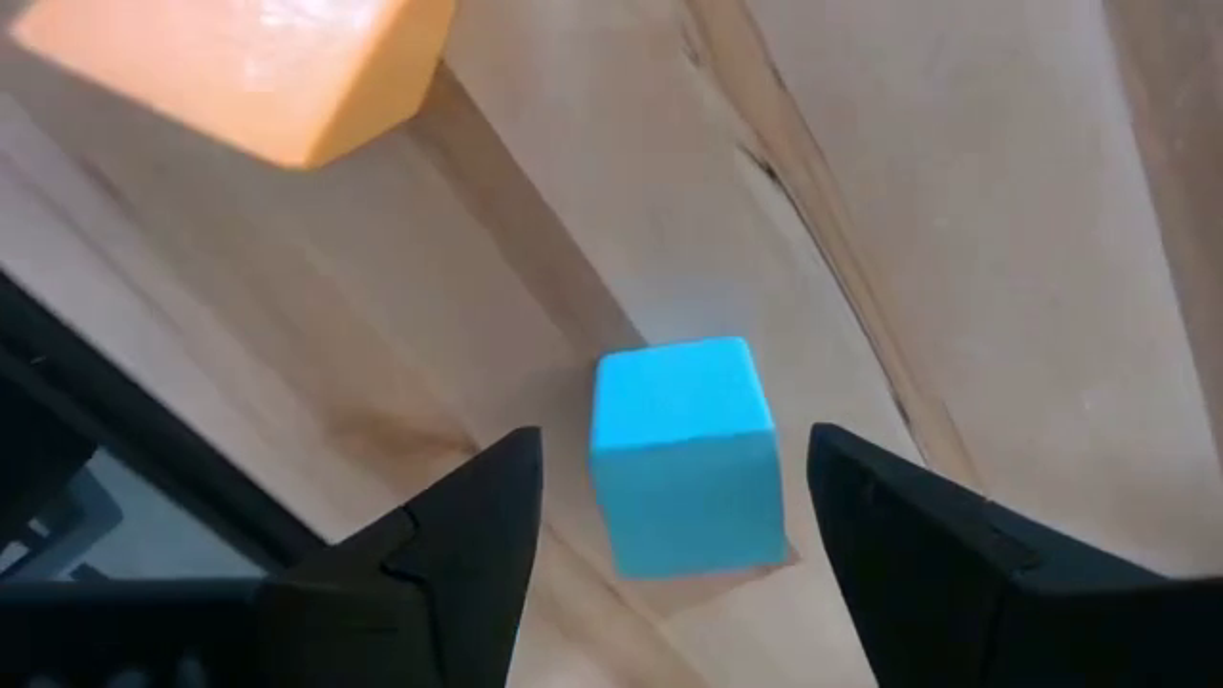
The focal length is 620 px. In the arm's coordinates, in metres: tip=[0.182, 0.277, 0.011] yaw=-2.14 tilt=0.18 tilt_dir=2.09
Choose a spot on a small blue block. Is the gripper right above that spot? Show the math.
Small blue block: pixel (683, 455)
Going straight down, the gripper lands at: (685, 452)
Offset right in the image ≈ 0.000 m
Offset up in the image ≈ 0.008 m
Image right, in the arm's axes = (cos(yaw), sin(yaw)) = (cos(-2.14), sin(-2.14)) = (-0.539, -0.842)
Image up, in the arm's axes = (-sin(yaw), cos(yaw)) = (0.842, -0.539)
Move = offset right × image right + offset up × image up = 0.000 × (-0.539, -0.842) + 0.008 × (0.842, -0.539) = (0.007, -0.004) m
Goal = tip + move = (0.182, 0.277) + (0.007, -0.004) = (0.189, 0.273) m
Length of the move = √(0.007² + (-0.004)²) = 0.008 m
Lined up (within 0.02 m)? 0.008 < 0.02, so yes
